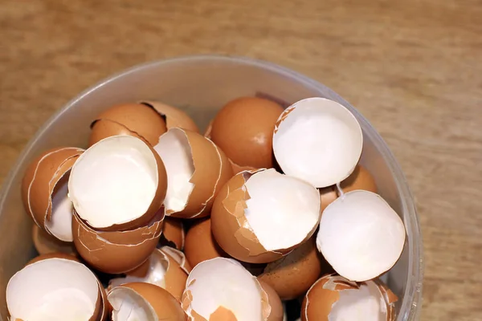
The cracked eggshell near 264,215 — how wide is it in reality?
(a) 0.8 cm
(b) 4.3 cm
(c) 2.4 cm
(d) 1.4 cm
(b)

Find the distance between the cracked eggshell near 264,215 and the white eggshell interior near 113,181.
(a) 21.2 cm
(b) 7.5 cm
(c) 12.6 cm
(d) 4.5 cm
(b)

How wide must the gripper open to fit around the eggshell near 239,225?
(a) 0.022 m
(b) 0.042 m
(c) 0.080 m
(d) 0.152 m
(b)

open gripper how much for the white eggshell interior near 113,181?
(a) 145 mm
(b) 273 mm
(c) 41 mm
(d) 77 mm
(c)

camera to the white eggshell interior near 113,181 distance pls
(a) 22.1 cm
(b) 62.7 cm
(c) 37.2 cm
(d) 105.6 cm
(c)

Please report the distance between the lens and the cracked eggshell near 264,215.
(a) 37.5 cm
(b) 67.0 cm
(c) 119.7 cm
(a)

